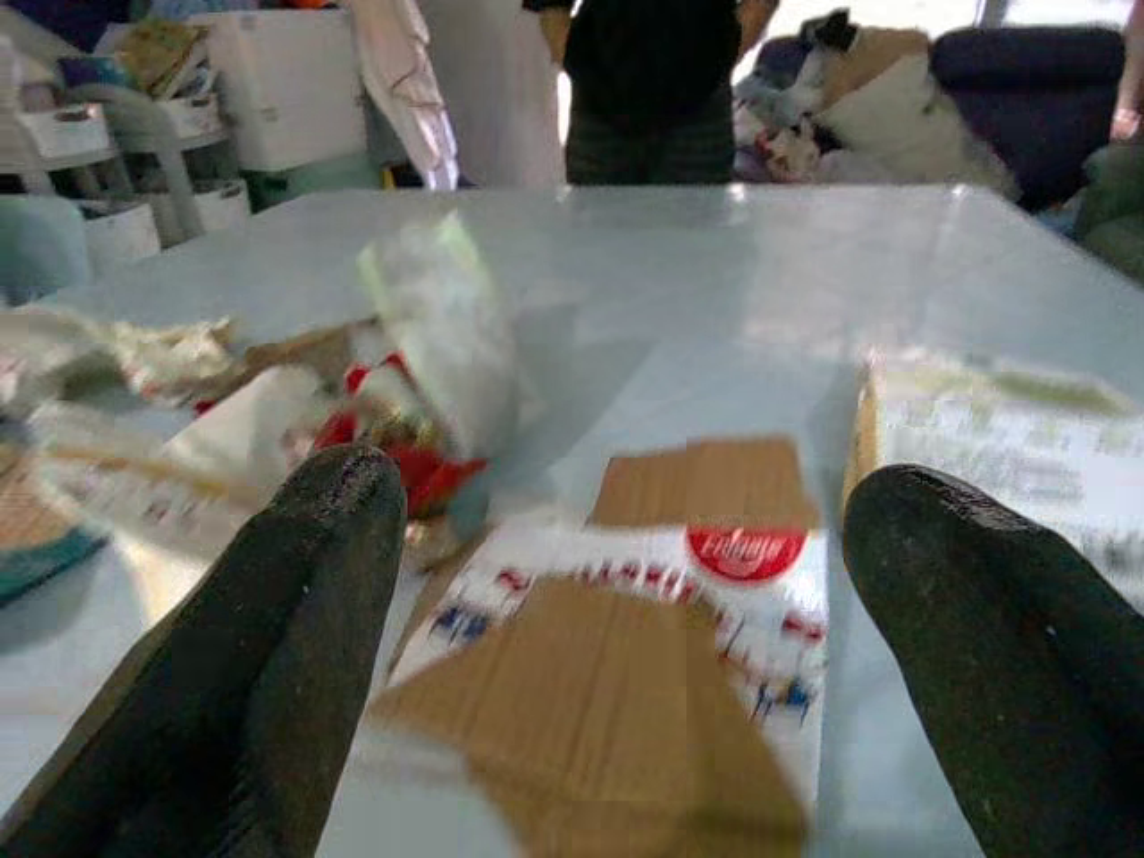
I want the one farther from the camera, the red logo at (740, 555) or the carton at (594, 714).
the red logo
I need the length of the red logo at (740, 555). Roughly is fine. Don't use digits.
three centimetres
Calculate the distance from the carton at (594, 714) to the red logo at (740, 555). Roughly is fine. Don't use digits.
seven centimetres
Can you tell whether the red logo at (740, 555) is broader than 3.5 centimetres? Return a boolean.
false
